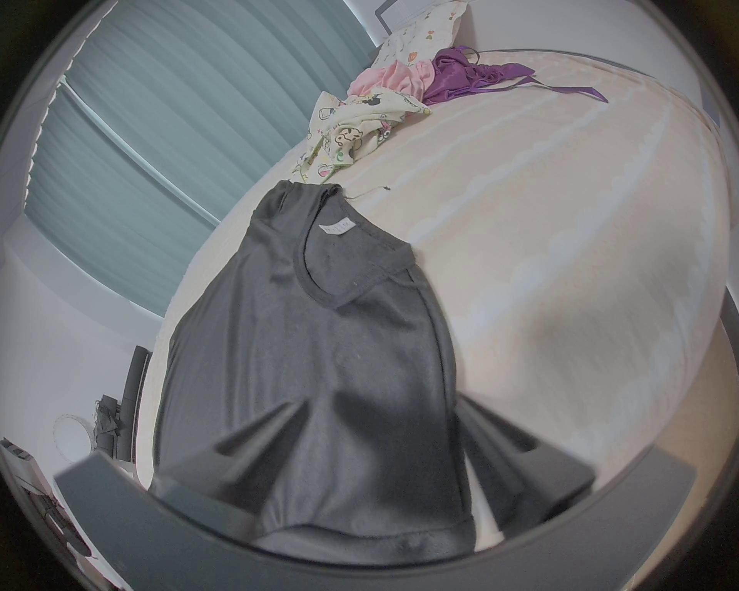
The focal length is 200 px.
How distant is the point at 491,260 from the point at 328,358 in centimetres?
11.2

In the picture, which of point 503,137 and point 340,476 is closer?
point 340,476

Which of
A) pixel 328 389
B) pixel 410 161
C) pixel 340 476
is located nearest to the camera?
pixel 340 476

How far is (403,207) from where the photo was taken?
0.161 metres

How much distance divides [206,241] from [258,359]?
1.369 m

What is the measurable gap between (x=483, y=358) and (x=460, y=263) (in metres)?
0.055

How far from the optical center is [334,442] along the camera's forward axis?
9.2 centimetres

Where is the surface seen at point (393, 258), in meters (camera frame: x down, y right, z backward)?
(-0.025, 0.016, -0.130)

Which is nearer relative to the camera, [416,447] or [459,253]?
[416,447]

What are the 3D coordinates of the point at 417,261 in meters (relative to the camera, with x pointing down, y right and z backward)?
(-0.023, 0.031, -0.127)

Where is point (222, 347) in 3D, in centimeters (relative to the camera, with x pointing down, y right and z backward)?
(6.5, -18.5, -21.2)

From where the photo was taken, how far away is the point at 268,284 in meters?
0.215

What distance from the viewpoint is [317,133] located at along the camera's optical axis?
315 millimetres

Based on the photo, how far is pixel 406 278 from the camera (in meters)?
0.116

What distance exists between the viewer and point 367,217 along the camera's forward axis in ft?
0.589

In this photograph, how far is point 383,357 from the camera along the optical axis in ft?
0.334

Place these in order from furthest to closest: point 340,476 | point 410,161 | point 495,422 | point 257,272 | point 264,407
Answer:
point 257,272 → point 410,161 → point 264,407 → point 340,476 → point 495,422

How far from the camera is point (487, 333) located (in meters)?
0.085

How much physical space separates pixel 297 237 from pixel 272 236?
0.226 ft

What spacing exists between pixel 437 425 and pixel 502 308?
0.062 metres

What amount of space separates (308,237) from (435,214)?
5.47 inches

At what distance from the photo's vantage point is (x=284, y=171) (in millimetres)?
593

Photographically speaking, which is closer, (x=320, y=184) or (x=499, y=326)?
(x=499, y=326)
